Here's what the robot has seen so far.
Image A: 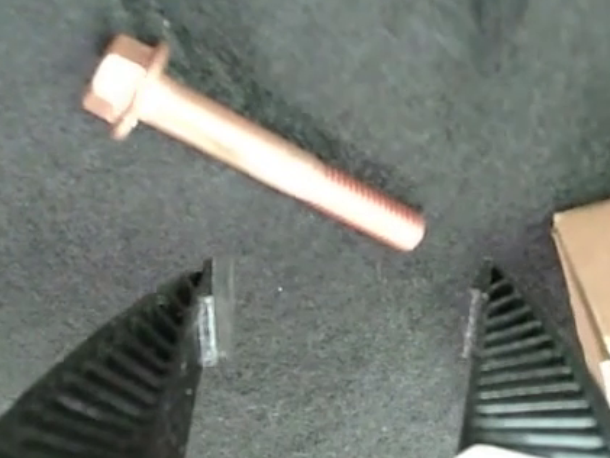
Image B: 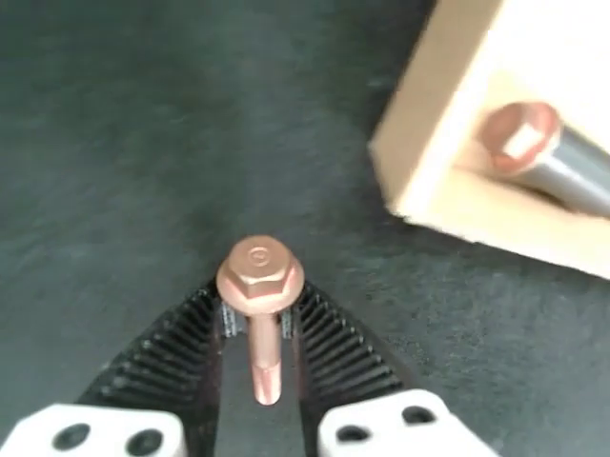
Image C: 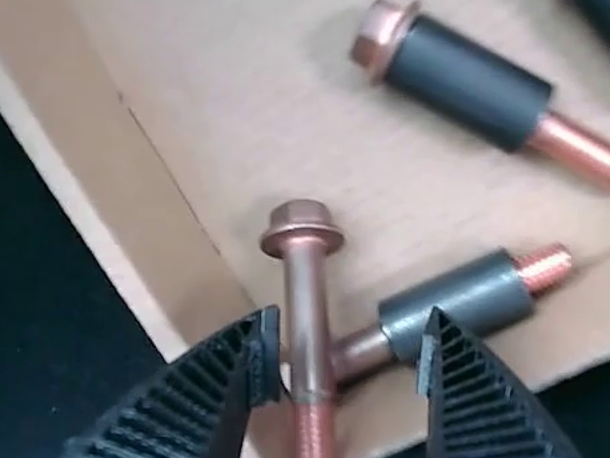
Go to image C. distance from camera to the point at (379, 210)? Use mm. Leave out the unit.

156

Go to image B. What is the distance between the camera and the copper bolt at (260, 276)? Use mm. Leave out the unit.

106

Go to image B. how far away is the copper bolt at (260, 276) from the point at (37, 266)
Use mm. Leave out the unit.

88

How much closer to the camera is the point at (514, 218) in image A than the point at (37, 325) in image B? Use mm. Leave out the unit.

32

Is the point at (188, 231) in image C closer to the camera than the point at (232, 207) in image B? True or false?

False

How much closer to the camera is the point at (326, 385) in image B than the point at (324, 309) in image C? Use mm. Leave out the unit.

54

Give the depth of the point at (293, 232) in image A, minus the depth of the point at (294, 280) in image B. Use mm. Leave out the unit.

28

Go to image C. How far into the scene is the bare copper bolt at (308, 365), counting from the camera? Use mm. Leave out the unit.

134

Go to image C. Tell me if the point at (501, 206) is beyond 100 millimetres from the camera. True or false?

True

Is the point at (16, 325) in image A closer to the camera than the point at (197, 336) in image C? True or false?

False

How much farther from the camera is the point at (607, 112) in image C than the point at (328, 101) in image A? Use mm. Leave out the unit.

22

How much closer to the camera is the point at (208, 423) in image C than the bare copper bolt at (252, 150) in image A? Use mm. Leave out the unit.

27

